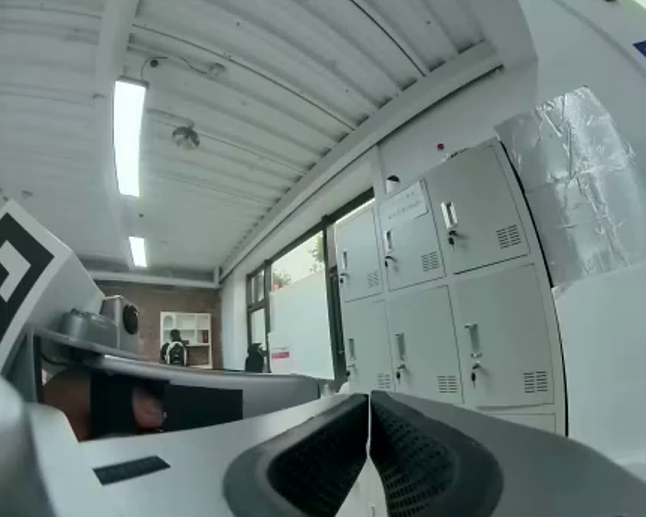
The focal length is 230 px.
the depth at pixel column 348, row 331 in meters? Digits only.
1.06
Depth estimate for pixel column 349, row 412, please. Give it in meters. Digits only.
0.09
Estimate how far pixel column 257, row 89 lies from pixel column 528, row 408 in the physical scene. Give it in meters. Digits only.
2.28
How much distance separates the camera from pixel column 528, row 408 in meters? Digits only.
0.40
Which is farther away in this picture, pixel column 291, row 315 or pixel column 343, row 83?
pixel column 291, row 315
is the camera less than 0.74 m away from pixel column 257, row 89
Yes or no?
No
